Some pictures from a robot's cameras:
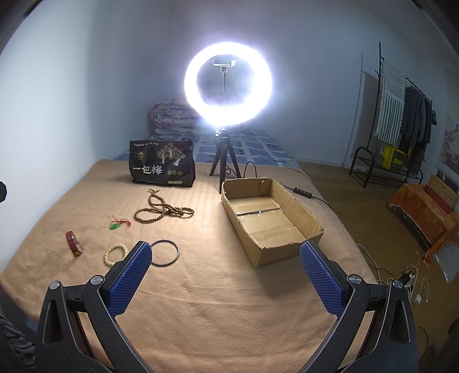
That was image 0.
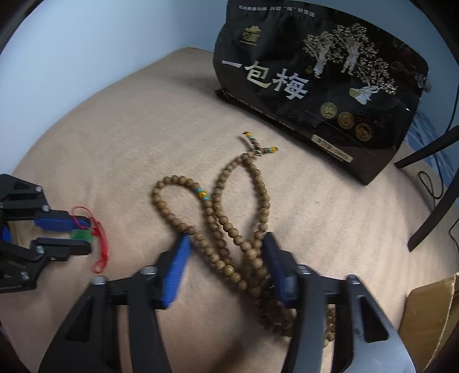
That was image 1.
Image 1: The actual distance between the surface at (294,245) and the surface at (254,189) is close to 0.054 metres.
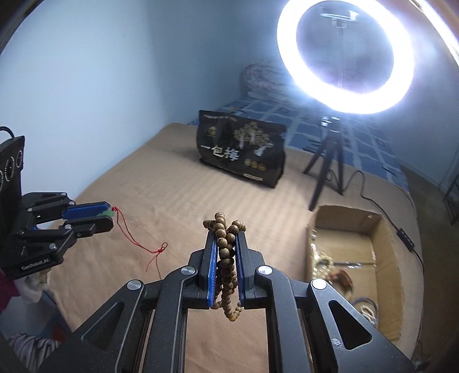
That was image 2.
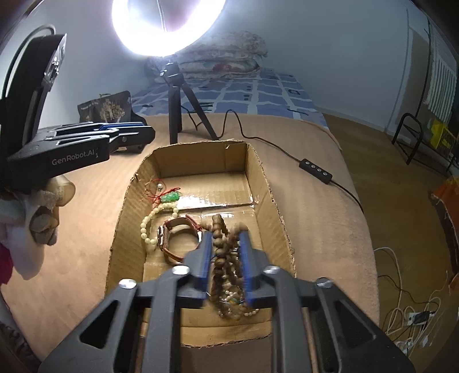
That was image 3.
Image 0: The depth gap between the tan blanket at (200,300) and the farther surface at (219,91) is 0.218 metres.
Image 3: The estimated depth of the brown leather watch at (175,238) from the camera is 0.224 metres.
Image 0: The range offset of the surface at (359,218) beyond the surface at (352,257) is 0.675 metres.
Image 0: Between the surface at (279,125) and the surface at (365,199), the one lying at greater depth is the surface at (279,125).
